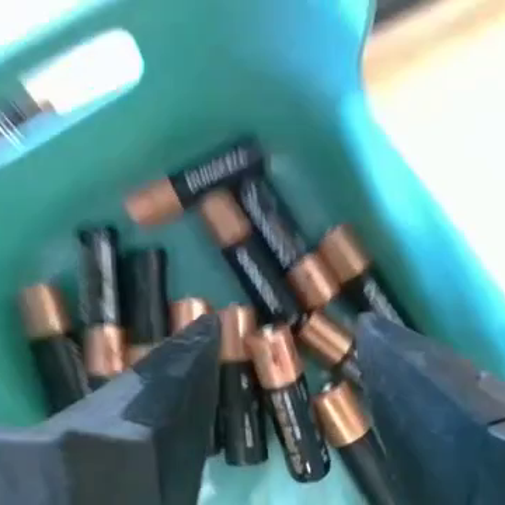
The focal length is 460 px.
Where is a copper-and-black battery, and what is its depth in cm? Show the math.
Position in the image: (268, 344)
Edge pixels: (267, 410), (309, 397)
Size in pixels = √((309 − 267)² + (410 − 397)²) = 44 px
Real size ≈ 1.3 cm
Depth = focal length × real size / size in pixels = 460 × 1.3 / 44 = 13.6 cm
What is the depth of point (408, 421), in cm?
7.9
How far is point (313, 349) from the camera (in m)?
0.147
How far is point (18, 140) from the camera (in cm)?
10.9
